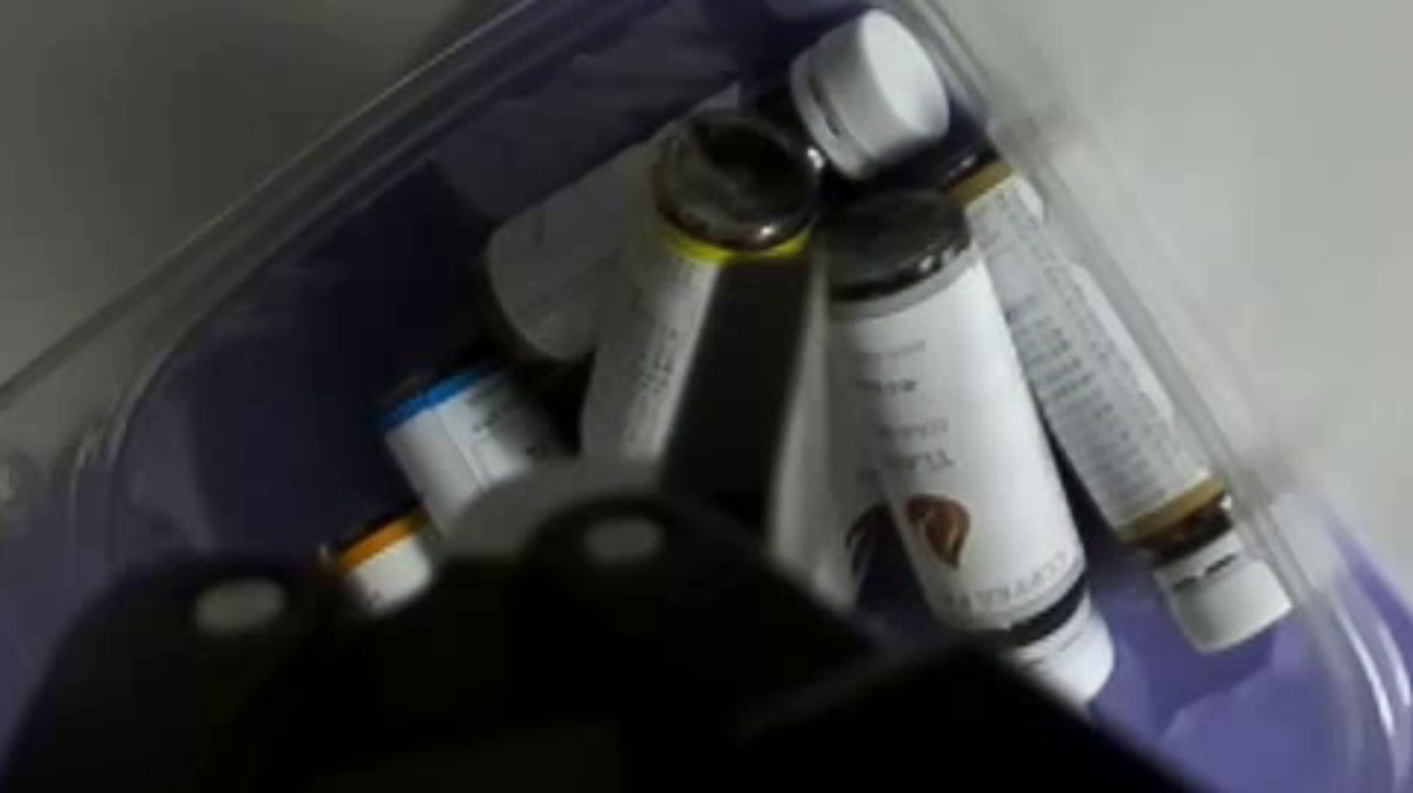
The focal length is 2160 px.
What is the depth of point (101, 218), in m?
0.38
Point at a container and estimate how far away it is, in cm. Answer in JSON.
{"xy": [180, 442], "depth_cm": 38.2}
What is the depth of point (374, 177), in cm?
36.0
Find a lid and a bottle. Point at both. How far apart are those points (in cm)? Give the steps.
Lid: pixel (871, 104), depth ≈ 30.9 cm
Bottle: pixel (923, 377), depth ≈ 28.8 cm
Difference in the image plane ≈ 3.8 cm
Depth difference = 30.9 − 28.8 = 2.1 cm
Straight-line distance = √(difference in the image plane² + depth difference²) = √(3.8² + 2.1²) = 4.3 cm
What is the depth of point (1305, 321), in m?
0.32
